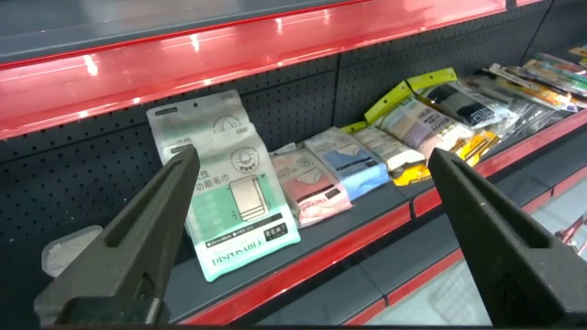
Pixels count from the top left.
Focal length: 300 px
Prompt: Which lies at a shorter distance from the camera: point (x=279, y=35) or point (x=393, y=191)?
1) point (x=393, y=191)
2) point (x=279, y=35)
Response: 2) point (x=279, y=35)

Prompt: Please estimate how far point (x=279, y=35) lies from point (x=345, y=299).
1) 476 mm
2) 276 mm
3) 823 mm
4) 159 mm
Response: 3) 823 mm

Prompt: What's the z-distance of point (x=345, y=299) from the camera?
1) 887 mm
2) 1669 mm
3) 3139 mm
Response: 1) 887 mm

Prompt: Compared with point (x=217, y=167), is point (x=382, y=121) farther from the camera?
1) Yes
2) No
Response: 1) Yes

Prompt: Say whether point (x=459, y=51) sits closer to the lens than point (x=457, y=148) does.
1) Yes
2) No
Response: 2) No

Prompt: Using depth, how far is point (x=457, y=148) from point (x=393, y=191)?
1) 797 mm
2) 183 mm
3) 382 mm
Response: 2) 183 mm

